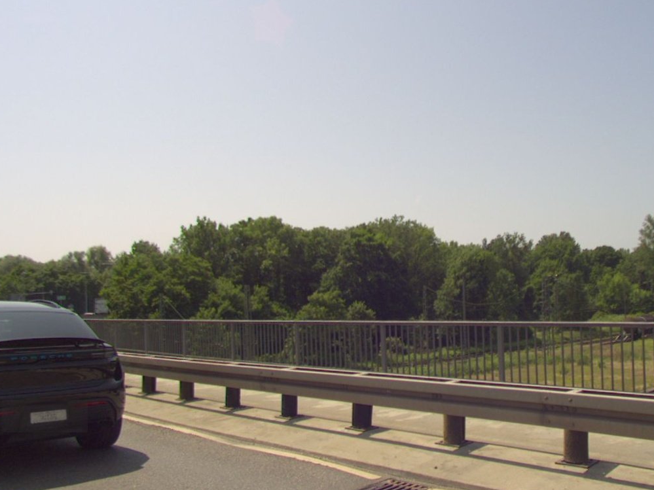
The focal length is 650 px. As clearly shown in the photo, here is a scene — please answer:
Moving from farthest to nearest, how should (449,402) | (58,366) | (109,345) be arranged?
(449,402)
(109,345)
(58,366)

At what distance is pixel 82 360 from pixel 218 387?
133 inches

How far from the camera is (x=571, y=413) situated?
5102 cm

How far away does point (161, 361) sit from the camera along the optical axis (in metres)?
6.18

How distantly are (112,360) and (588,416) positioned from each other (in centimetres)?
5158

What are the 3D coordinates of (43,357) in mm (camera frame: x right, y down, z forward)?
(-2252, 884, 5415)

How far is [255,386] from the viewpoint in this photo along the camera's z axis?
823 centimetres

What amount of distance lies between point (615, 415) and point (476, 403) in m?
11.9

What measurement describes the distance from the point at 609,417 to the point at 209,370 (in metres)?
46.9

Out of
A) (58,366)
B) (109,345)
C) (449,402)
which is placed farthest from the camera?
(449,402)

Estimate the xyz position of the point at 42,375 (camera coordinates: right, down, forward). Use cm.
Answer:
(-224, 102, 536)

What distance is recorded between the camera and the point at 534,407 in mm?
52750

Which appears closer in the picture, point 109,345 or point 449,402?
point 109,345

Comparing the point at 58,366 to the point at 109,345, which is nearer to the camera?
the point at 58,366

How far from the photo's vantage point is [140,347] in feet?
19.9

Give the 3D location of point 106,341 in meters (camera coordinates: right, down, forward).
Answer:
(-1.86, 0.80, 5.70)

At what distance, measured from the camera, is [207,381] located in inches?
350

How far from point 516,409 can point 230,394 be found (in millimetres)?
47932

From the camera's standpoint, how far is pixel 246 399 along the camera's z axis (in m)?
10.1

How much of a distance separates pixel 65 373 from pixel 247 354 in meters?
8.53

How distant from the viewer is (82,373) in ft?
18.3

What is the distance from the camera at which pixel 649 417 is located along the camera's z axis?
1795 inches
